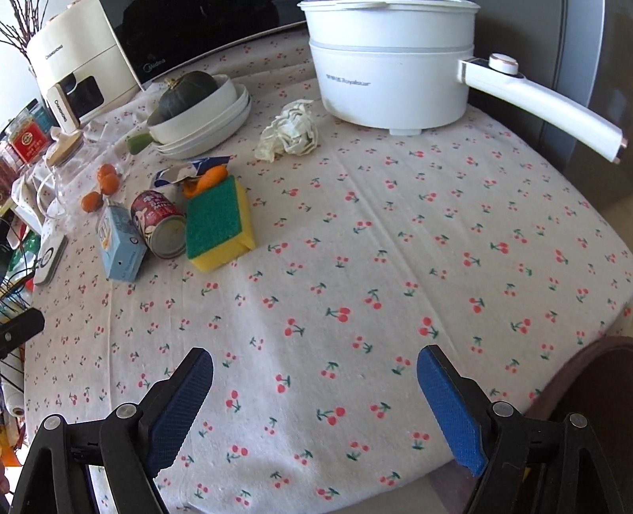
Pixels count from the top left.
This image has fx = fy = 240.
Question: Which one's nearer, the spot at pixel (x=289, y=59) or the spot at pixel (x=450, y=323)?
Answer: The spot at pixel (x=450, y=323)

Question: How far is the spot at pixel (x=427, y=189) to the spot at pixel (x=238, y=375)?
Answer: 25.8 centimetres

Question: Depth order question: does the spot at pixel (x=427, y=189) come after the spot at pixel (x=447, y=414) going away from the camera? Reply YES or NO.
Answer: YES

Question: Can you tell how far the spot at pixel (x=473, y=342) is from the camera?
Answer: 17.6 centimetres

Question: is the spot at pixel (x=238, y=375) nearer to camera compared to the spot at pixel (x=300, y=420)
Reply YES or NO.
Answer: NO

